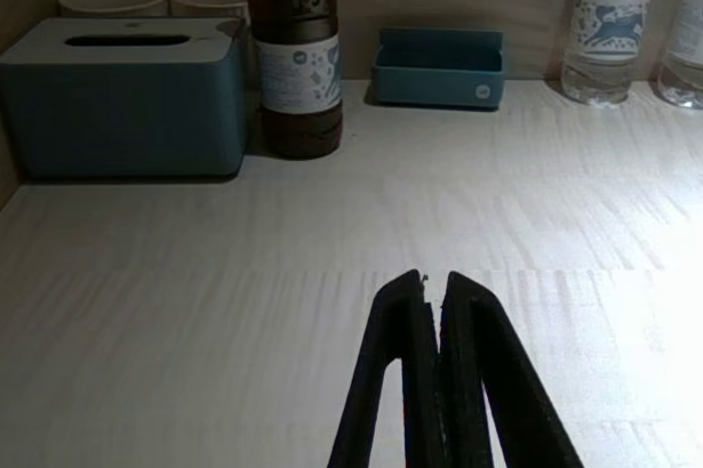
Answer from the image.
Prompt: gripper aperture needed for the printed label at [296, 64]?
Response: 5.8 centimetres

